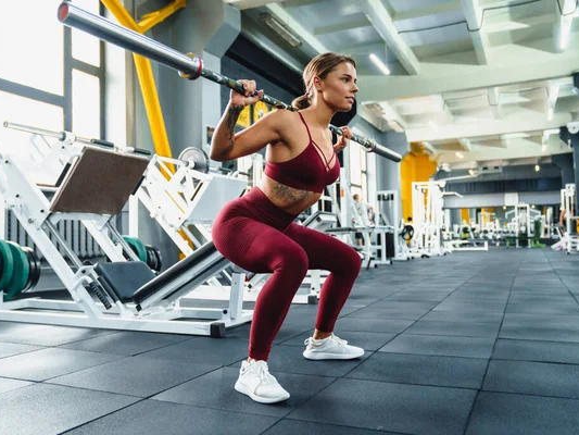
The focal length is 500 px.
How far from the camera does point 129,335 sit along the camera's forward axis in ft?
8.49

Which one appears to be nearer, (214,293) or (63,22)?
(63,22)

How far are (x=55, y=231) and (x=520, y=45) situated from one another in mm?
8549

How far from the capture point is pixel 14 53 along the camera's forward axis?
15.6 ft

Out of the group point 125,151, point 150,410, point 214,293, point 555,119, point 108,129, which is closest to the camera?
point 150,410

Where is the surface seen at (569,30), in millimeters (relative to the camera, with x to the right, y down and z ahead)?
(4266, -2835, 7583)

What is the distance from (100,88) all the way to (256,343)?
16.7 ft

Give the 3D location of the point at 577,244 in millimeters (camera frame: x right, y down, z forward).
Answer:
(6389, 591, 11055)

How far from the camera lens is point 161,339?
2.46m

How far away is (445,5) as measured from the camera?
7.20 metres

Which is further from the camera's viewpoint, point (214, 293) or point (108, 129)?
point (108, 129)

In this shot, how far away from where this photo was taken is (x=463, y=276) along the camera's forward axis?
18.9 ft

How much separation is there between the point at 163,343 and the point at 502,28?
7863 millimetres

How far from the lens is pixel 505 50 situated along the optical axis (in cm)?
888

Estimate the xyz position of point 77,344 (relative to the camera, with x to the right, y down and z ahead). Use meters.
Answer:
(-1.00, 0.60, 2.38)

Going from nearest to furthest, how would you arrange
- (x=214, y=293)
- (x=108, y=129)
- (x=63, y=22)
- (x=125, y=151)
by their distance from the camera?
(x=63, y=22), (x=125, y=151), (x=214, y=293), (x=108, y=129)

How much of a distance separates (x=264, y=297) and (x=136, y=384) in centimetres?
56

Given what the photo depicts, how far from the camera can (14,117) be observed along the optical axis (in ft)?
15.4

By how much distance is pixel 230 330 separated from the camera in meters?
2.64

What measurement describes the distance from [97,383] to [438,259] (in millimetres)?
8972

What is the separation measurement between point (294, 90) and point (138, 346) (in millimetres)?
7733

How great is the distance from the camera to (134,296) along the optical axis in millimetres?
2672

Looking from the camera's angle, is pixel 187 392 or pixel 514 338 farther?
pixel 514 338
